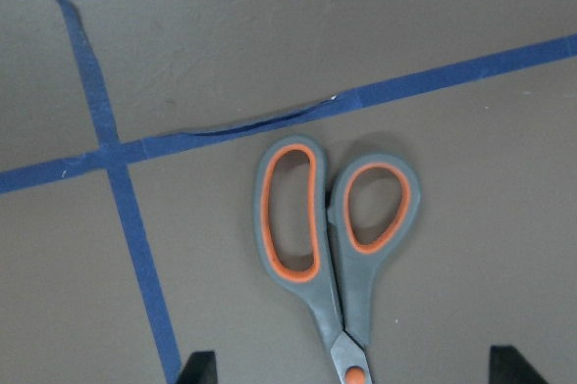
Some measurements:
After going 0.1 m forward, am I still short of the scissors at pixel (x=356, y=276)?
nope
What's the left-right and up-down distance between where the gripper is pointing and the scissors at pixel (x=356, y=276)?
0.007 m to the right / 0.013 m up
